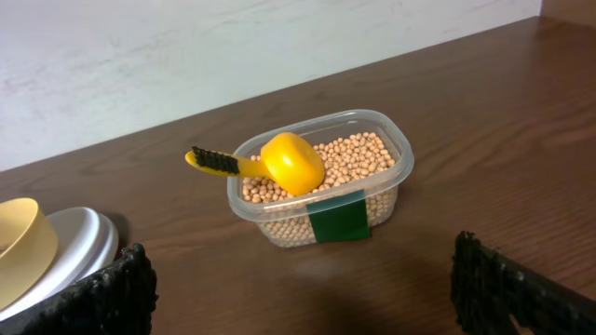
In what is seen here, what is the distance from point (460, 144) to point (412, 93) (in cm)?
14.8

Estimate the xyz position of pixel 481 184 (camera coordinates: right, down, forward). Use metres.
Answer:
(0.181, 0.018, 0.291)

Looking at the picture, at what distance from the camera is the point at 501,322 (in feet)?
0.225

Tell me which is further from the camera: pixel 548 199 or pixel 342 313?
pixel 548 199

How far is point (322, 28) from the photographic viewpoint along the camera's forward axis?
1.781 feet

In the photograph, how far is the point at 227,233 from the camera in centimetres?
32.1

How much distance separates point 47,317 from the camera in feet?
0.204

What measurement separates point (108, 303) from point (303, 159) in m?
0.201

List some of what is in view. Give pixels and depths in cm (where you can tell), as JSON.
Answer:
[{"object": "black-gripped handle", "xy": [219, 163], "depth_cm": 20.3}, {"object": "clear tub", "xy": [321, 186]}]

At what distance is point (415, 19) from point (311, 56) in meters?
0.205

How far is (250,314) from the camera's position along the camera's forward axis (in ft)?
0.798

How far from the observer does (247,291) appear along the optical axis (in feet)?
0.856

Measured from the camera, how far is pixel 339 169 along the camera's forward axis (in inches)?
11.36

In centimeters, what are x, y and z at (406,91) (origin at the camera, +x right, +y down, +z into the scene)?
(17.5, -11.7, 47.3)

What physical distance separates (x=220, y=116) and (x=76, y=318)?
51.7cm

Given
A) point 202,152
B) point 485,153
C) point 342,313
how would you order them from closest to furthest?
point 202,152, point 342,313, point 485,153

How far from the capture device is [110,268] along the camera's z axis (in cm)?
8.3

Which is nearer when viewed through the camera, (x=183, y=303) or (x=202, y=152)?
(x=202, y=152)
